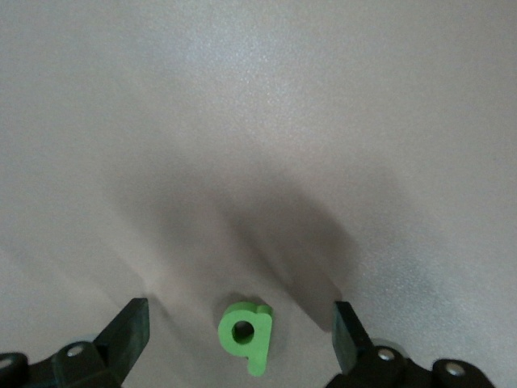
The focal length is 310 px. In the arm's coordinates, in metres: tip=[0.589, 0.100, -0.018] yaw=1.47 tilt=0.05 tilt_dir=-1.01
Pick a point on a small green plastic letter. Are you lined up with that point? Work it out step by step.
Small green plastic letter: pixel (246, 321)
Where the gripper would land: (241, 315)
Offset right in the image ≈ 0.004 m
Offset up in the image ≈ 0.004 m
Image right, in the arm's axes = (cos(yaw), sin(yaw)) = (cos(1.47), sin(1.47)) = (0.101, 0.995)
Image up, in the arm's axes = (-sin(yaw), cos(yaw)) = (-0.995, 0.101)
Move = offset right * image right + offset up * image up = 0.004 * (0.101, 0.995) + 0.004 * (-0.995, 0.101) = (-0.004, 0.004) m
New position = tip + move = (0.589, 0.100) + (-0.004, 0.004) = (0.585, 0.104) m
Length of the move = sqrt((-0.004)^2 + 0.004^2) = 0.006 m
Lined up (within 0.02 m)? 0.006 < 0.02, so yes
